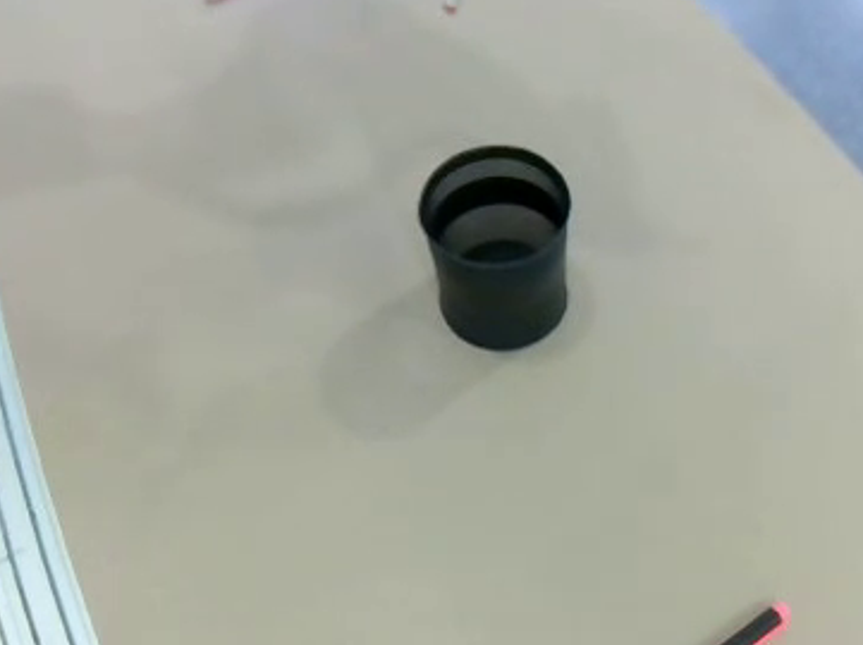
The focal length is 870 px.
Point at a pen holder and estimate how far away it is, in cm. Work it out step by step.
Position in the image: (491, 204)
Edges: (494, 146), (494, 349)
Size in pixels = 349 - 146 = 203 px
True size ≈ 12.2 cm
Distance from the camera = focal length × true size / size in pixels = 870 × 12.2 / 203 = 52.3 cm
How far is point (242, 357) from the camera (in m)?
0.553
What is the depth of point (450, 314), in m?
0.523
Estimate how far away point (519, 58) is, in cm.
62.3
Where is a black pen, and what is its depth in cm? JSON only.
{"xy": [773, 622], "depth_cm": 44.8}
